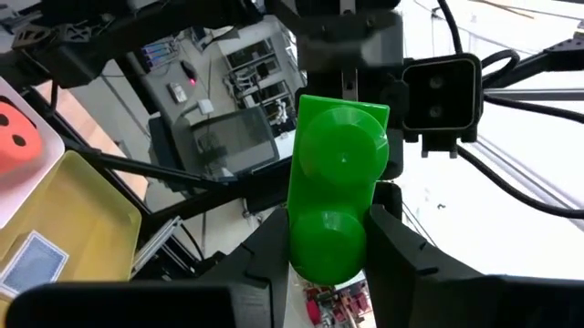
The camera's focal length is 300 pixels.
**What's the range from the camera to the green block at pixel column 337, row 188, in mm? Digits only.**
95

**The surface at column 20, row 137 — depth, in mm? Digits only.**
367

**am i right that the surface at column 182, row 215 is further from camera than the surface at column 431, row 171
(yes/no)**
no

**Would you say the surface at column 222, row 189 is behind the surface at column 327, row 168, depth-wise, from the camera's view? (yes/no)**
yes

**Give me the depth of the surface at column 118, row 207. In mm, please. Digits only.**
565

**If I'm looking through this camera, how far away is the surface at column 476, row 15, in mm? Digits only.**
2917

**The surface at column 431, row 171 and the green block at pixel column 337, row 188: distance, in mm? Digits only.**
4052

